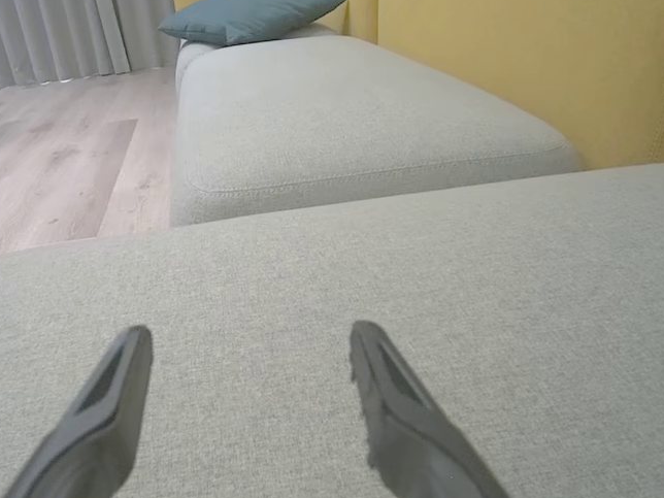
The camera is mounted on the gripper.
So is the teal pillow near (254, 9) further from the camera than 1 m, would you say? Yes or no? Yes.
So is the spot at (157, 33) further from the camera than 7 m, would you say? Yes or no? No.
So is the spot at (405, 211) further from the camera than 0.2 m, would you say? Yes or no? Yes.
So is the spot at (100, 127) further from the camera than 3 m, would you say? Yes or no? No.
So is the spot at (90, 28) further from the camera than 2 m, would you say? Yes or no? Yes.
So is the spot at (41, 174) further from the camera than 4 m, would you say? Yes or no? No.
